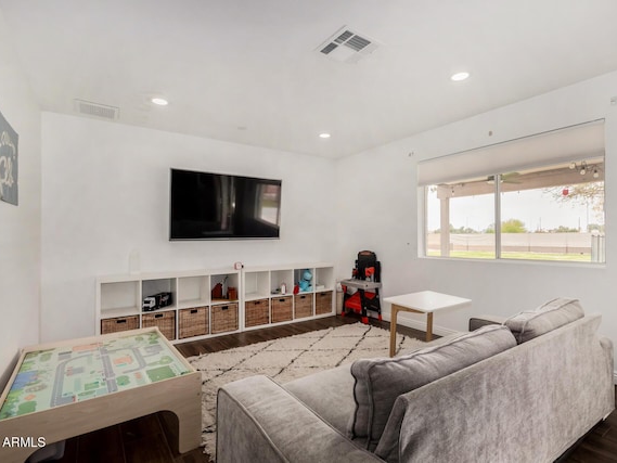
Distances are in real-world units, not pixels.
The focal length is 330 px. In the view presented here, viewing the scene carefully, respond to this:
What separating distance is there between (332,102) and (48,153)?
291 cm

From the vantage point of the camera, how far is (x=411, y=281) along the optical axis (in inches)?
166

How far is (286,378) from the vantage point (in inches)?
107

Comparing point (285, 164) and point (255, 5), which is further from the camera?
point (285, 164)

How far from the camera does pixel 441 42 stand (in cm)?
219

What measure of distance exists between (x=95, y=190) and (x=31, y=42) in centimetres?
171

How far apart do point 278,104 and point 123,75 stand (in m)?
1.31

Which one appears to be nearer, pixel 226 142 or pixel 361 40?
pixel 361 40

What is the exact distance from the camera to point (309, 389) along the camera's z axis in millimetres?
1585

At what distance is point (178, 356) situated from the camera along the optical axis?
7.45 ft

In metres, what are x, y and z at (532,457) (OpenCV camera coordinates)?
(0.95, 0.95, 1.39)

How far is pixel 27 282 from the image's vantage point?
8.94 ft

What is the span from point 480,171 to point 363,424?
10.8 ft

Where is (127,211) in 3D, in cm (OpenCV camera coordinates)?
(-206, -22, 386)

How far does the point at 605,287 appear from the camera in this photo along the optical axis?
8.69 feet

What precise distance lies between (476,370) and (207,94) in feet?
9.69

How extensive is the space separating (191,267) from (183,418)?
2.54 m

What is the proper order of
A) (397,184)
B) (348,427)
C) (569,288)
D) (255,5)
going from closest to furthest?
(348,427) < (255,5) < (569,288) < (397,184)

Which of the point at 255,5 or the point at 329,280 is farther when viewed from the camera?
the point at 329,280

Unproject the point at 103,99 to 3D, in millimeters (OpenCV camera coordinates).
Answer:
(-1887, -1220, 3128)

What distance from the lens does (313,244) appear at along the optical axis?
528cm

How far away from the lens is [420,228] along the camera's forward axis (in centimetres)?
416

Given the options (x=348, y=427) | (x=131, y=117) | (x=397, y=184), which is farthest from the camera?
(x=397, y=184)
